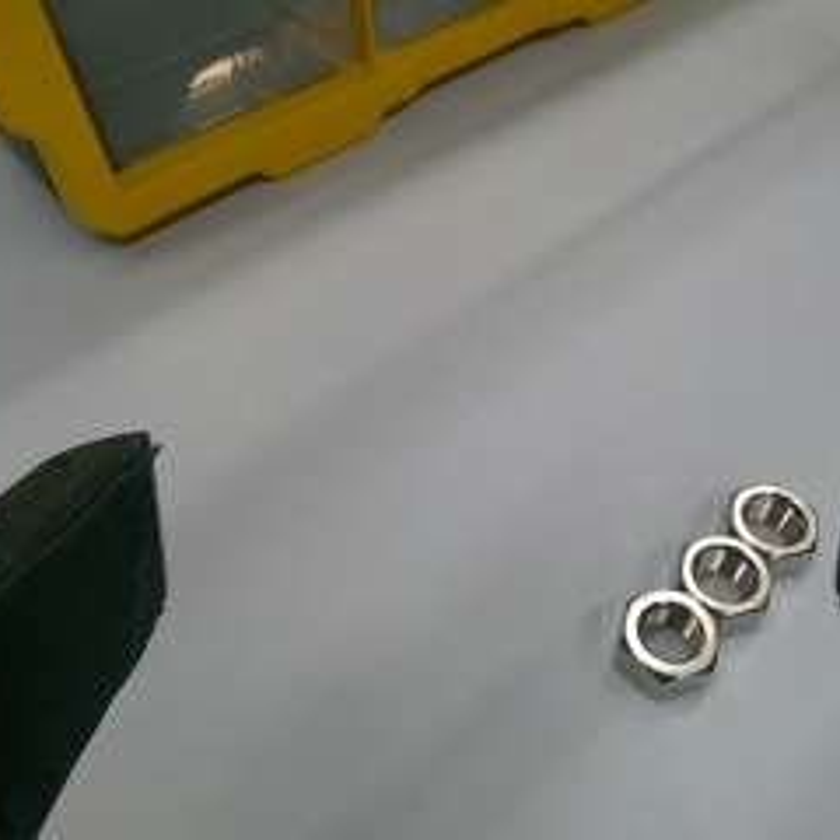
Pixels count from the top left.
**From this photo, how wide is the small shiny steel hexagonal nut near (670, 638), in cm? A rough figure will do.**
about 2 cm

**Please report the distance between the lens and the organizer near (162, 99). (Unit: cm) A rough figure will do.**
about 27 cm

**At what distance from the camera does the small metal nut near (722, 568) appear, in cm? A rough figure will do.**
about 19 cm

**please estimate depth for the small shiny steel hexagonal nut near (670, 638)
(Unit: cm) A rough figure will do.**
about 18 cm

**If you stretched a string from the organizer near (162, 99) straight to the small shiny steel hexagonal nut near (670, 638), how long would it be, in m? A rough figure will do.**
about 0.25 m

